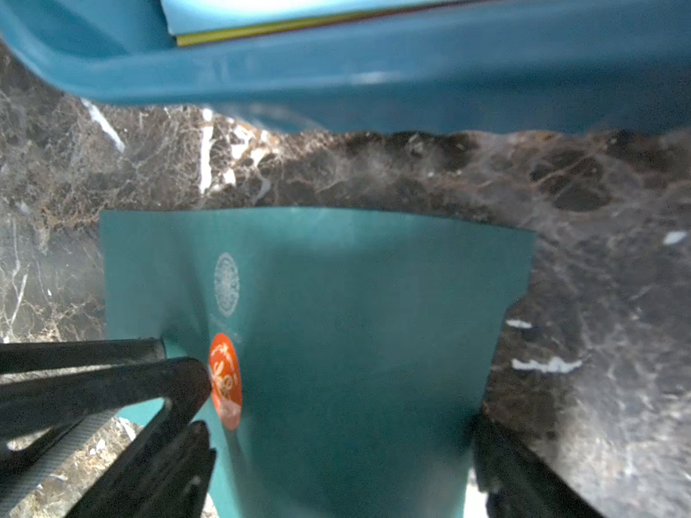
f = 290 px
(1) Say how far pixel [641, 381] is from pixel [208, 462].
[1] 10.0 inches [2] 5.0 inches [3] 39.5 inches [4] 19.8 inches
Solution: [2] 5.0 inches
(2) Quick one: depth of pixel [479, 150]?
[1] 2.3 inches [2] 3.6 inches
Solution: [2] 3.6 inches
(3) Depth of pixel [89, 304] minus depth of pixel [641, 381]?
[1] 6.0 inches [2] 3.3 inches
Solution: [2] 3.3 inches
(4) In this image, which is closer: pixel [214, 141] or pixel [494, 192]?
[1] pixel [214, 141] [2] pixel [494, 192]
Solution: [2] pixel [494, 192]
(5) Say the depth of pixel [619, 337].
[1] 3.2 inches [2] 1.6 inches
Solution: [1] 3.2 inches
